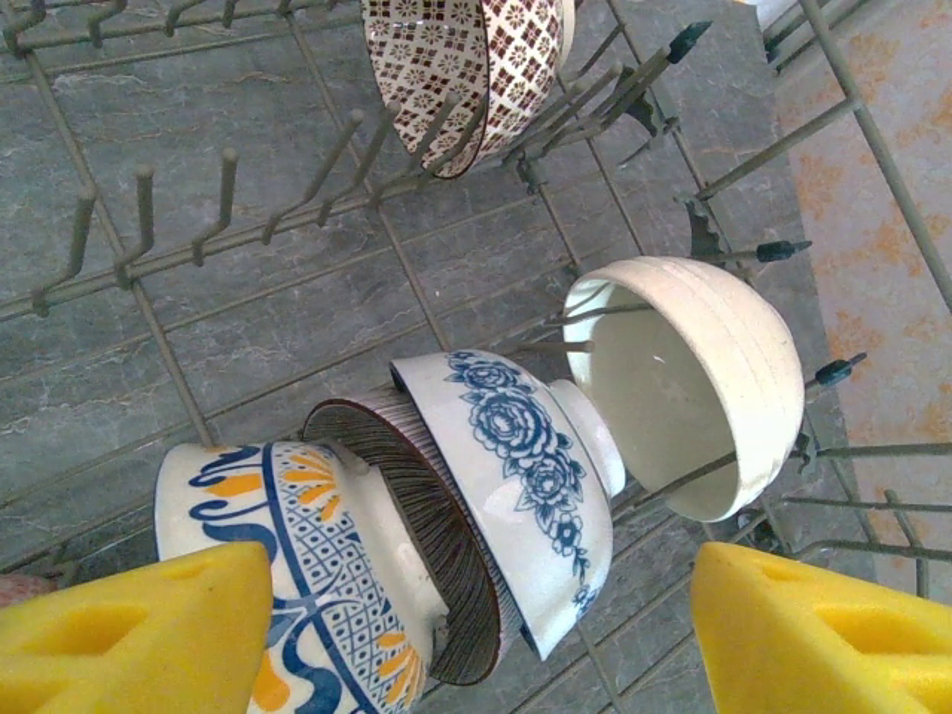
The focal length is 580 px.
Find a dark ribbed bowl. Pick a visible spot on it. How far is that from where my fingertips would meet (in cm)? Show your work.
Where the fingertips would meet: at (484, 570), depth ≈ 9.3 cm
Dark ribbed bowl: at (378, 424), depth ≈ 18.9 cm
Forward = object depth − fingertip depth = 18.9 − 9.3 = 9.6 cm
Right of the fingertips ≈ -3.4 cm
Down from the fingertips ≈ -1.2 cm
Distance = √(forward² + right² + down²) = √(9.6² + (-3.4)² + (-1.2)²) = 10.3 cm
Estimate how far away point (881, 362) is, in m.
0.45
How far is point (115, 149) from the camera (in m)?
0.27
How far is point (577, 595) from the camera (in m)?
0.18
